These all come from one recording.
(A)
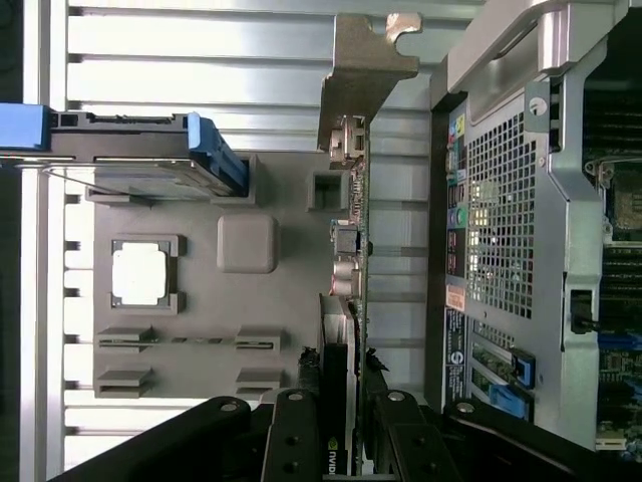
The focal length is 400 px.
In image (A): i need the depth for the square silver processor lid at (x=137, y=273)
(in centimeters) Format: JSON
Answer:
{"value_cm": 31.3}
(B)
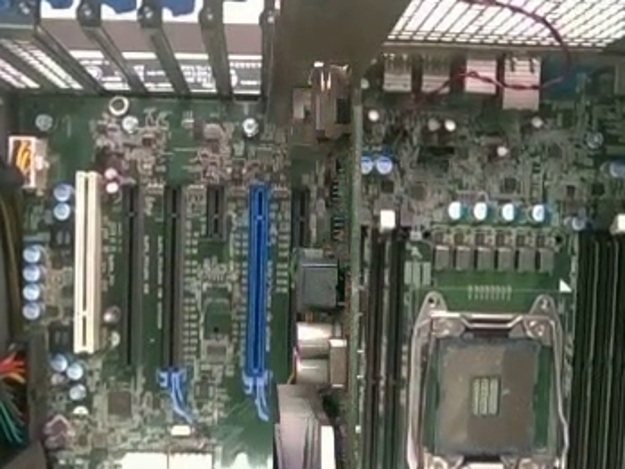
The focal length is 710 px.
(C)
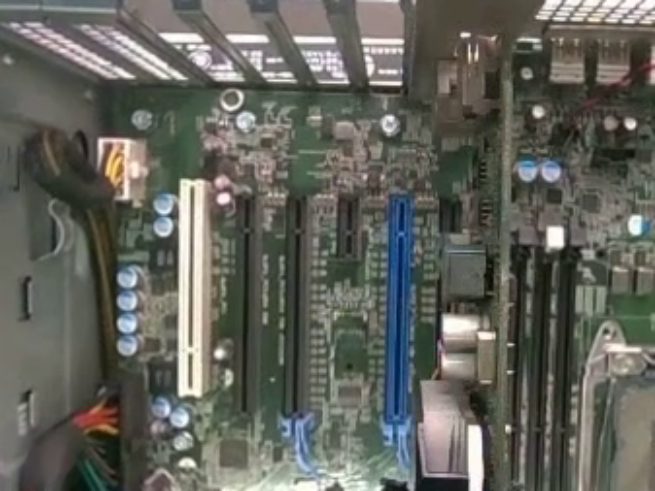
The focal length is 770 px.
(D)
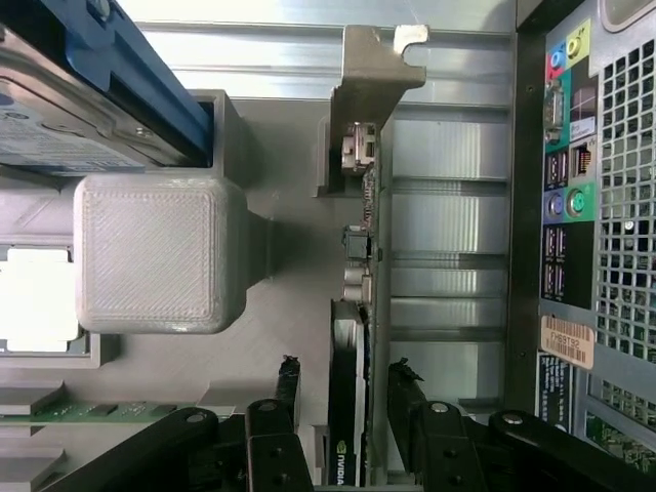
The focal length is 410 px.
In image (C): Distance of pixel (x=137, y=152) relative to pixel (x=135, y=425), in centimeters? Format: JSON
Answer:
{"value_cm": 10.7}
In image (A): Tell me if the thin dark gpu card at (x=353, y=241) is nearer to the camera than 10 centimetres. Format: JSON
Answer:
{"value": false}
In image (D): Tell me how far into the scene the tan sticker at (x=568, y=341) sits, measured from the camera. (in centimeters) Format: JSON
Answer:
{"value_cm": 17.9}
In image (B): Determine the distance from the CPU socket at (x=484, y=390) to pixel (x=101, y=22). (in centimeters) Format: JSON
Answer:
{"value_cm": 24.4}
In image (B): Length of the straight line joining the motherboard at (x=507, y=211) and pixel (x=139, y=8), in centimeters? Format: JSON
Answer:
{"value_cm": 20.0}
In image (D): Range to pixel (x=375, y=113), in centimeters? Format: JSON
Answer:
{"value_cm": 11.6}
